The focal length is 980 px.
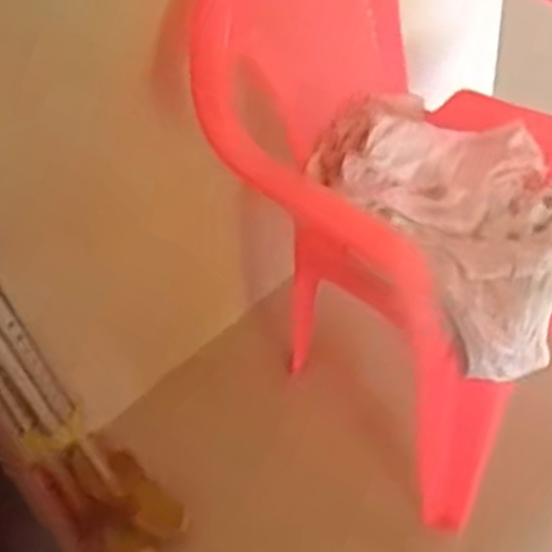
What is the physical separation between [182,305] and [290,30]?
2.026 ft

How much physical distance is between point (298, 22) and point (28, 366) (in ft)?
1.831

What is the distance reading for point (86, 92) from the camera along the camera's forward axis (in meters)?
1.828

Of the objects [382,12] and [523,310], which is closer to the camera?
[523,310]

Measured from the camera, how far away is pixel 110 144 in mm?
1865

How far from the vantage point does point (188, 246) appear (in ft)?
5.561

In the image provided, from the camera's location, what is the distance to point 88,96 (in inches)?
72.00

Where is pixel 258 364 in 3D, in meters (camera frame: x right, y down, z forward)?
(-0.028, 0.138, 1.545)

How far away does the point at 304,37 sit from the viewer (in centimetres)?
130.1

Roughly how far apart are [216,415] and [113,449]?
0.166 meters

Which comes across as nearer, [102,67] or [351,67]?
[351,67]

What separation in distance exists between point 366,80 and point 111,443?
673 millimetres

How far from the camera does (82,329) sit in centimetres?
179.6

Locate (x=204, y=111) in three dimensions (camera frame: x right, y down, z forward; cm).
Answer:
(-8.1, -18.8, 111.7)

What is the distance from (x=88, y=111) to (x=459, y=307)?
0.942 meters

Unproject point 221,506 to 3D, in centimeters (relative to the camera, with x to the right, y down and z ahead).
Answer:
(-8.3, 34.8, 150.3)

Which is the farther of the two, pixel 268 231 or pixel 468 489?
pixel 268 231

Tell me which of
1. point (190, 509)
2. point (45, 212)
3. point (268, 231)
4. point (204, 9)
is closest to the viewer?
point (204, 9)

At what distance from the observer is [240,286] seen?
1.716 m

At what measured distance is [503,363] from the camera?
3.786 ft

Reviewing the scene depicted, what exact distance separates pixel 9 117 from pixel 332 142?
703 millimetres

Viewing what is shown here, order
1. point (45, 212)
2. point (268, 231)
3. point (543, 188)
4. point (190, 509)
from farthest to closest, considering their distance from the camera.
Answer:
1. point (45, 212)
2. point (268, 231)
3. point (190, 509)
4. point (543, 188)

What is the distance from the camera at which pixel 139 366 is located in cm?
178.3
